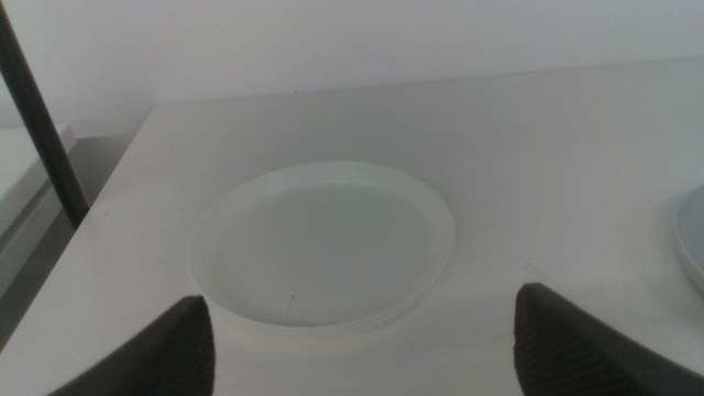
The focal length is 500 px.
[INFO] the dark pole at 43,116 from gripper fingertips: 15 inches
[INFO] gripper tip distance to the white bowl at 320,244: 10 inches
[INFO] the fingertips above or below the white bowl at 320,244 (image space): below
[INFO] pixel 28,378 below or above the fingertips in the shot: below
